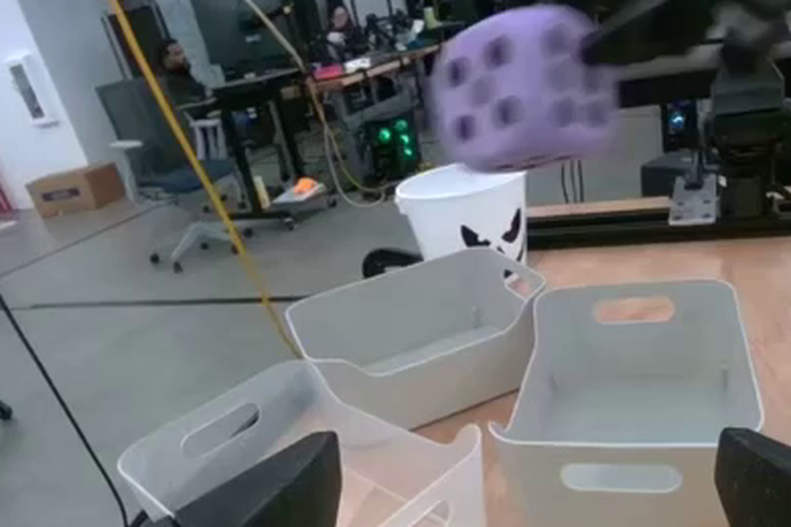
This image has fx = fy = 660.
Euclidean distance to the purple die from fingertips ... 29.5cm.
